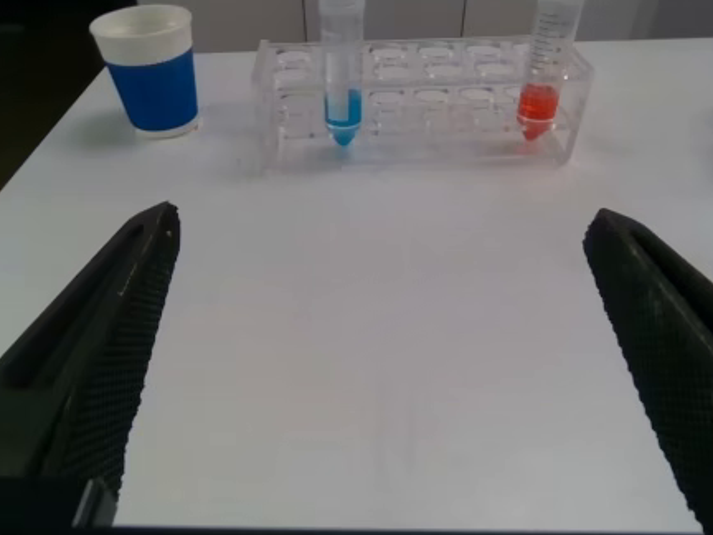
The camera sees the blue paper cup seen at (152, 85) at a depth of 42.2 cm.
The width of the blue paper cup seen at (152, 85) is 6.2 cm.
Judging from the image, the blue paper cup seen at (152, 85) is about 10.8 cm long.
